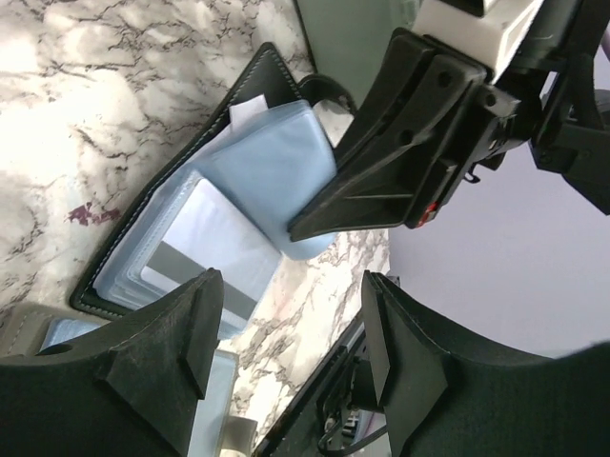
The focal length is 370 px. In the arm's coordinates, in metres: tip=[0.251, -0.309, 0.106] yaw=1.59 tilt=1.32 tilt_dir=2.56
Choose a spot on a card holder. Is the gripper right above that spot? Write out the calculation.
Card holder: at (265, 76)
Going straight down, the gripper lands at: (175, 276)
Offset right in the picture ≈ 0.025 m
Offset up in the picture ≈ 0.101 m
Picture right, in the arm's axes = (cos(yaw), sin(yaw)) = (cos(1.59), sin(1.59)) = (-0.019, 1.000)
Picture up, in the arm's axes = (-sin(yaw), cos(yaw)) = (-1.000, -0.019)
Move = offset right × picture right + offset up × picture up = 0.025 × (-0.019, 1.000) + 0.101 × (-1.000, -0.019) = (-0.101, 0.023) m
New position = tip + move = (0.251, -0.309) + (-0.101, 0.023) = (0.150, -0.286) m
Length of the move = √((-0.101)² + 0.023²) = 0.104 m
Lined up (within 0.02 m)? 0.104 ≥ 0.02, so no
